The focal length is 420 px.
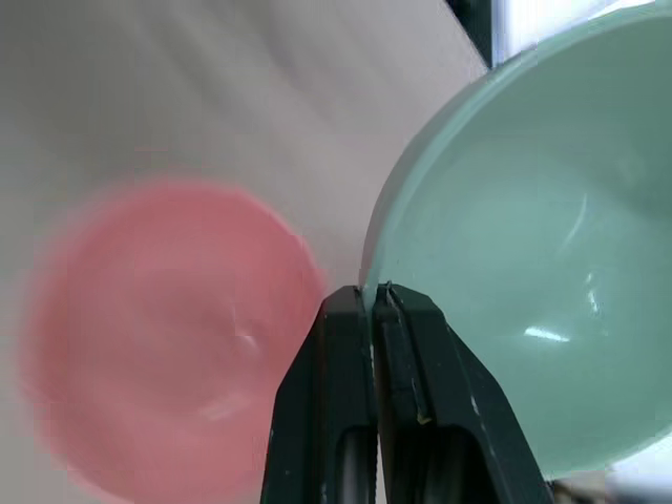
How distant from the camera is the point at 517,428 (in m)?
0.06

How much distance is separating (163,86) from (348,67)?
0.20 metres

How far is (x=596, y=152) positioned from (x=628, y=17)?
5.7 cm

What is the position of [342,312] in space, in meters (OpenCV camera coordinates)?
(0.002, 0.011, 0.078)

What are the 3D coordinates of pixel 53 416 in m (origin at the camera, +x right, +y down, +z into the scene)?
(-0.118, 0.070, 0.174)

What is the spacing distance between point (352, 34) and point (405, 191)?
1.267 ft

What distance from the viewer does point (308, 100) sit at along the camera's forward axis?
34.0 centimetres

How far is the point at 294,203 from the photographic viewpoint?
11.80 inches

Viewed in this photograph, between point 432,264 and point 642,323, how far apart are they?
0.269 feet

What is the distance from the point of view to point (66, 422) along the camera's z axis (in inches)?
6.96

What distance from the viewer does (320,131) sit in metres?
0.34

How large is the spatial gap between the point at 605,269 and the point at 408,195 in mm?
99

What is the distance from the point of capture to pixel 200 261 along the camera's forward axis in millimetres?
239

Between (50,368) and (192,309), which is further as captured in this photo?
(192,309)

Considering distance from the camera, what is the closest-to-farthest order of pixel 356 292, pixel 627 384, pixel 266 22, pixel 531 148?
pixel 356 292 < pixel 531 148 < pixel 627 384 < pixel 266 22

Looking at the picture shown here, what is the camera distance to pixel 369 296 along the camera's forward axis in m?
0.09

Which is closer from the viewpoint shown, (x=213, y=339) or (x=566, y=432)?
(x=566, y=432)

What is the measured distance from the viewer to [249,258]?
0.26m

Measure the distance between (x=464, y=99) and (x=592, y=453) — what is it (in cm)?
12.7

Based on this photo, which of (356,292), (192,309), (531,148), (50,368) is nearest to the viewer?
(356,292)

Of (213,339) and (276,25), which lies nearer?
(213,339)

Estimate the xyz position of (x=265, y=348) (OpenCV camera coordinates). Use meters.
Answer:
(-0.041, 0.060, 0.256)

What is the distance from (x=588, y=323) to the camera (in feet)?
0.48
